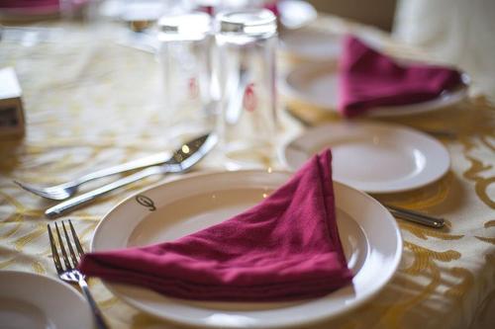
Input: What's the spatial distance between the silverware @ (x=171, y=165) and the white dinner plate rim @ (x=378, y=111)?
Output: around 0.254 m
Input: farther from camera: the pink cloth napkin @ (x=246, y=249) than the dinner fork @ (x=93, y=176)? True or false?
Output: false
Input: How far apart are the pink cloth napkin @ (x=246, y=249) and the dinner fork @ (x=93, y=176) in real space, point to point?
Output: around 0.214 m
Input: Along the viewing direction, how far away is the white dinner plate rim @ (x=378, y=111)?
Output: around 0.872 m
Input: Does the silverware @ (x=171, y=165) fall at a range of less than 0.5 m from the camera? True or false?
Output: false
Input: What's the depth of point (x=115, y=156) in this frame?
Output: around 0.826 m
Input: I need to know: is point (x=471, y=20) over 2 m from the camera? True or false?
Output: false
